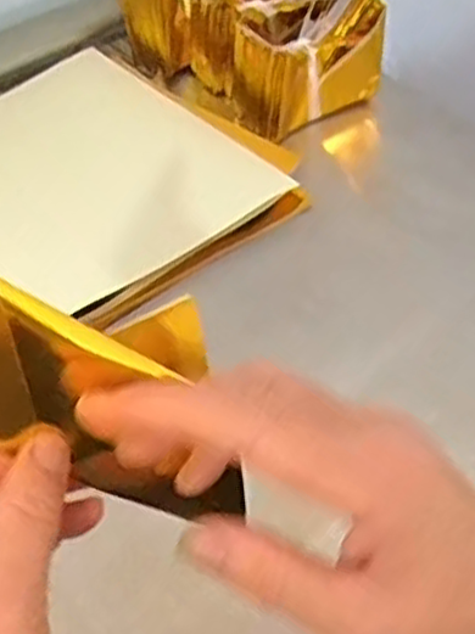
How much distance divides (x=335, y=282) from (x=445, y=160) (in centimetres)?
14.4

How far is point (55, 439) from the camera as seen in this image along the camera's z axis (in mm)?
270

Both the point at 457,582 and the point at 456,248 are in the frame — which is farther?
the point at 456,248

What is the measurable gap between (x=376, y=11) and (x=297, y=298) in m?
0.226

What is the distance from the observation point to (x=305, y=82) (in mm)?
619

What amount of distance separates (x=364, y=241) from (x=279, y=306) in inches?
3.21

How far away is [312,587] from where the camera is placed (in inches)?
9.50

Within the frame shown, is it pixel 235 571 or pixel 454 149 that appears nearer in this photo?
pixel 235 571

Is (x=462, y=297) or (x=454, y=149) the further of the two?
(x=454, y=149)

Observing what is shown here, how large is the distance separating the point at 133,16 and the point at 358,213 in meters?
0.260

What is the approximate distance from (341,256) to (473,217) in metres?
0.091

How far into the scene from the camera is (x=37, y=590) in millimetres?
236

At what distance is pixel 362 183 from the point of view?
2.008 ft

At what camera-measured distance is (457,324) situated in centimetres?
50.5

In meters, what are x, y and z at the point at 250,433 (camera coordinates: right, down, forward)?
(0.004, 0.034, 0.240)

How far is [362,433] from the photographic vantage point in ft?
0.826

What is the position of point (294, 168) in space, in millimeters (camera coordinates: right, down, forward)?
(37, -99, 574)

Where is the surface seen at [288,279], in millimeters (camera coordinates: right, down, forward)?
(32, -24, 540)

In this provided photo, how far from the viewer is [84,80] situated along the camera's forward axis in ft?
2.207

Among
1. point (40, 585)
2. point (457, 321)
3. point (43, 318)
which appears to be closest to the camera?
point (40, 585)

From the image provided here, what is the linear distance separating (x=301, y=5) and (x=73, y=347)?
457 mm

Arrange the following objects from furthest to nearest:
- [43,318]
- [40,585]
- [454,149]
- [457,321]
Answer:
[454,149], [457,321], [43,318], [40,585]

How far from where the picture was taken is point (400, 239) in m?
0.563
